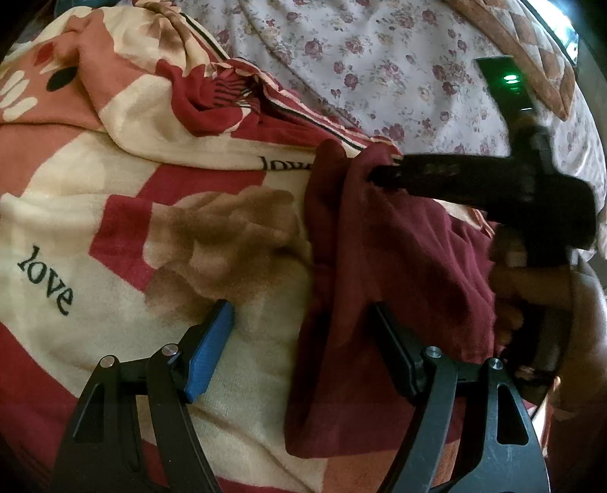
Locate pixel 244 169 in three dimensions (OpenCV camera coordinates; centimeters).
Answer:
(-4.7, -6.7, 18.6)

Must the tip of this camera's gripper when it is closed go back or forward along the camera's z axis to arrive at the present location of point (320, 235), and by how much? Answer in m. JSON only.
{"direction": "forward", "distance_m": 0.023}

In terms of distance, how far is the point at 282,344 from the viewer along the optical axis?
110 mm

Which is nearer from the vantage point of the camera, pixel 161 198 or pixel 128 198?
pixel 128 198

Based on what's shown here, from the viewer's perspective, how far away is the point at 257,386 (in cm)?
9.3

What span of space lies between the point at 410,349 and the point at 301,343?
57 millimetres

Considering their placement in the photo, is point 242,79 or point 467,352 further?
point 242,79

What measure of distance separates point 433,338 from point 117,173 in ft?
0.800

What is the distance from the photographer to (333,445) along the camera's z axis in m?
0.077

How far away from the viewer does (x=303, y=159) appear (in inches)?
8.41

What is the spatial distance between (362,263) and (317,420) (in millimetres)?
87

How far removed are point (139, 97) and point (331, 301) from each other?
204 millimetres

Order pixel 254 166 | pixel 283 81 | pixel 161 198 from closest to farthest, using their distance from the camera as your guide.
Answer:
pixel 161 198 < pixel 254 166 < pixel 283 81

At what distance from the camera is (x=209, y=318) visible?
3.69 inches

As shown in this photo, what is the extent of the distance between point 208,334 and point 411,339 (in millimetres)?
80

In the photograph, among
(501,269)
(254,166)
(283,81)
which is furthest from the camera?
(283,81)

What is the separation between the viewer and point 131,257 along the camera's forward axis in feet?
0.383

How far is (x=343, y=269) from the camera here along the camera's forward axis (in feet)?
0.408

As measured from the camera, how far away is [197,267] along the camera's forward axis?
0.130 m

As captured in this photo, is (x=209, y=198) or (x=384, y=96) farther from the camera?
(x=384, y=96)

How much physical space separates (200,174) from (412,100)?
0.965 feet

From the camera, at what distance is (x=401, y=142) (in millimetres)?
285

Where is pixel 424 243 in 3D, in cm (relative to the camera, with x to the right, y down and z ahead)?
(9.1, -0.4, 15.5)

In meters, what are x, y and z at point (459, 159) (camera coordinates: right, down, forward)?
(0.085, -0.048, 0.097)

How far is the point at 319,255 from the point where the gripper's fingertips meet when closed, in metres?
0.037

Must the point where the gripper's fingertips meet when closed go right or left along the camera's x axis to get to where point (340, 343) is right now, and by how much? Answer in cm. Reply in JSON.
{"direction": "right", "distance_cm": 1.9}

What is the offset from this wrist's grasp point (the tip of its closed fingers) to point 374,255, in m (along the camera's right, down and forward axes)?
(0.046, -0.031, 0.009)
